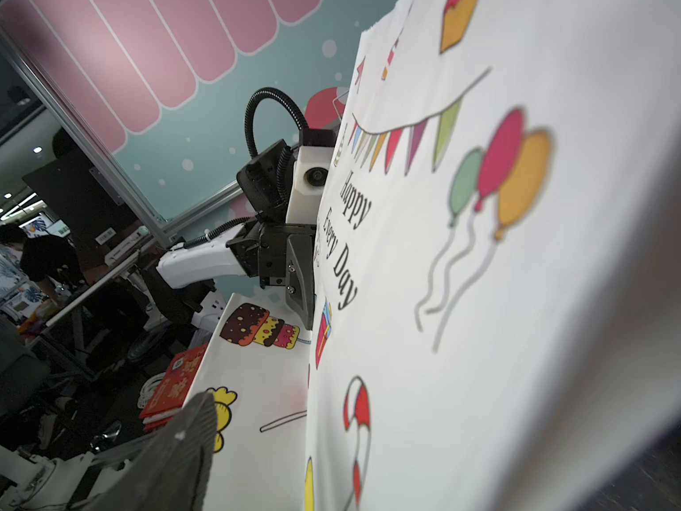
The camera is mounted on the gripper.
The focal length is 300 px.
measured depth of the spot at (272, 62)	61.9 centimetres
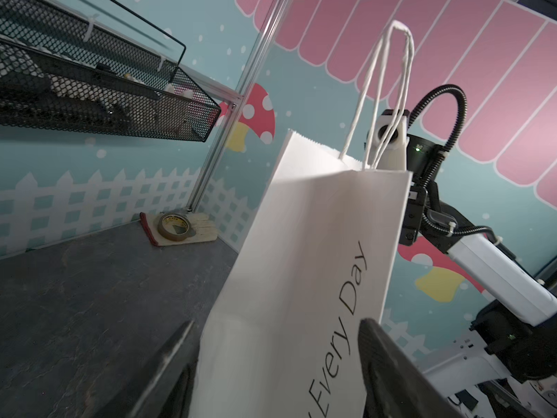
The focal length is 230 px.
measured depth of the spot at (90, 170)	51.2 centimetres
